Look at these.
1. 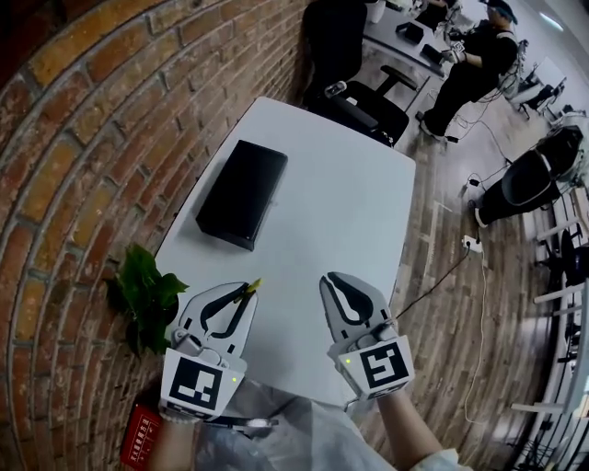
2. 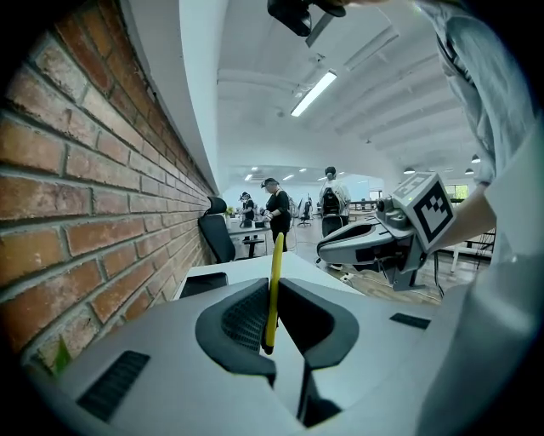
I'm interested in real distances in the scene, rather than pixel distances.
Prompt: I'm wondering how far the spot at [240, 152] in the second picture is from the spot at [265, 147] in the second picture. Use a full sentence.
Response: The Euclidean distance from the spot at [265, 147] in the second picture to the spot at [240, 152] in the second picture measures 0.65 m.

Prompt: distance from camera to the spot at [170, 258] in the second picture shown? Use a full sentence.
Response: In camera coordinates, the spot at [170, 258] in the second picture shown has a depth of 0.42 m.

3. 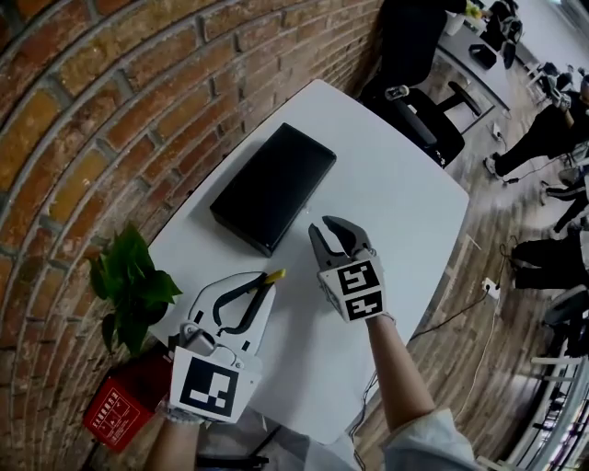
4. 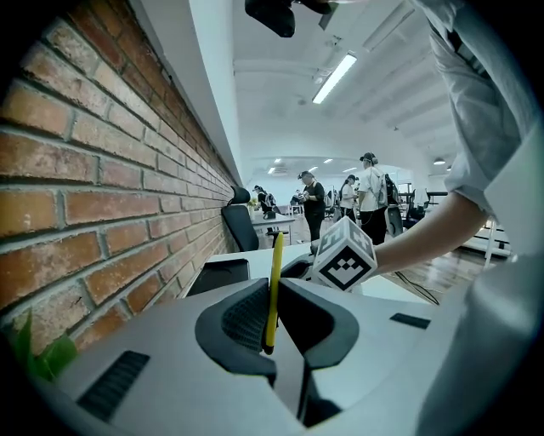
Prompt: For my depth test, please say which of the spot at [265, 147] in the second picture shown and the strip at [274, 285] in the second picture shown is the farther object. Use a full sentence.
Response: Looking at the spot at [265, 147] in the second picture shown and the strip at [274, 285] in the second picture shown, the one further back is the spot at [265, 147] in the second picture shown.

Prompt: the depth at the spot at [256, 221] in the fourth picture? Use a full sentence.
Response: The distance between the lens and the spot at [256, 221] in the fourth picture is 1.84 m.

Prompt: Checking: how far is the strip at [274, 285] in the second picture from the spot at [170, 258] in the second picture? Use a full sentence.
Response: The estimated distance from the spot at [170, 258] in the second picture to the strip at [274, 285] in the second picture is 0.53 m.

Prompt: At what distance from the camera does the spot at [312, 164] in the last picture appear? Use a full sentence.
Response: The estimated depth of the spot at [312, 164] in the last picture from the camera is 4.07 m.

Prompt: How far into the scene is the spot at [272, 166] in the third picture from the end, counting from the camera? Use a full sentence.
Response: In camera coordinates, the spot at [272, 166] in the third picture from the end has a depth of 3.34 m.

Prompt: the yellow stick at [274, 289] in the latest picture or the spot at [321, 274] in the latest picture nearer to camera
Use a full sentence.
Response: Measured from the camera, the closer of the yellow stick at [274, 289] in the latest picture and the spot at [321, 274] in the latest picture is the yellow stick at [274, 289] in the latest picture.

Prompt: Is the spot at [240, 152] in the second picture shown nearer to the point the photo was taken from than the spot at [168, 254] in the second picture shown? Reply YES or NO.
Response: NO.

